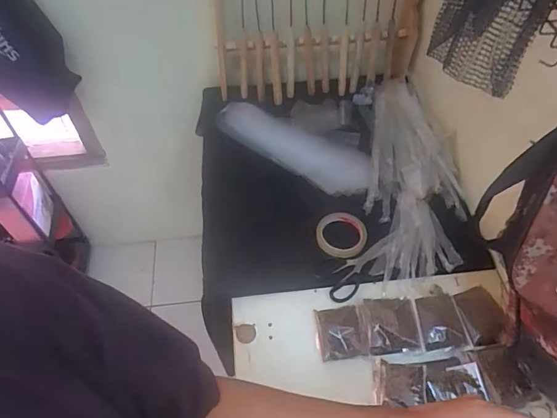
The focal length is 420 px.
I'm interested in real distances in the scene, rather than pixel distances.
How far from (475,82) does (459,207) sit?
54.3 centimetres

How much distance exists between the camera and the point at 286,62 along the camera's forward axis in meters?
1.025

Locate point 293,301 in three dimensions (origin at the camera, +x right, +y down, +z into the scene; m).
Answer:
(0.027, 0.164, 0.741)

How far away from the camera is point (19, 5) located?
32.19 inches

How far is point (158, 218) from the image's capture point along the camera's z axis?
4.862 feet

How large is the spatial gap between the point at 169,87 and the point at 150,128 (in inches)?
6.18

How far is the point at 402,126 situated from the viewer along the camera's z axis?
35.95 inches

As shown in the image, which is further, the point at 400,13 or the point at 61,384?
the point at 400,13

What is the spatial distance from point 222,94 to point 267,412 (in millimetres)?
869

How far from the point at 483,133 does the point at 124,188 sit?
106.4 cm

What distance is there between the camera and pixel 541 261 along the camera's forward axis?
41.8 centimetres

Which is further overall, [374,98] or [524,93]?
[374,98]

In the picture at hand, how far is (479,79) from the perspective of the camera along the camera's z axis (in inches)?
13.73

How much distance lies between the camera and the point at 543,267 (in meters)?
0.420

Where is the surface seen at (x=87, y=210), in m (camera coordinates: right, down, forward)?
(-0.641, 0.005, 1.393)

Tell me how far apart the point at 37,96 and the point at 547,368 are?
3.410 ft

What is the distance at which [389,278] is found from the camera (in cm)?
76.1

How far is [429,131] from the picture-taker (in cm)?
88.9

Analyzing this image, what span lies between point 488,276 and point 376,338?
26.0 cm

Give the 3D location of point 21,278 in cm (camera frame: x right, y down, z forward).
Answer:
(-14.3, 3.9, 23.1)

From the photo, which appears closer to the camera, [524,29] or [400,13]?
[524,29]

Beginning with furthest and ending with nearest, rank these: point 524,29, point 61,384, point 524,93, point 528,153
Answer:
point 524,93 → point 528,153 → point 524,29 → point 61,384

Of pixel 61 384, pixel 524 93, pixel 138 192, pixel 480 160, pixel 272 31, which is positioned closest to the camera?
pixel 61 384
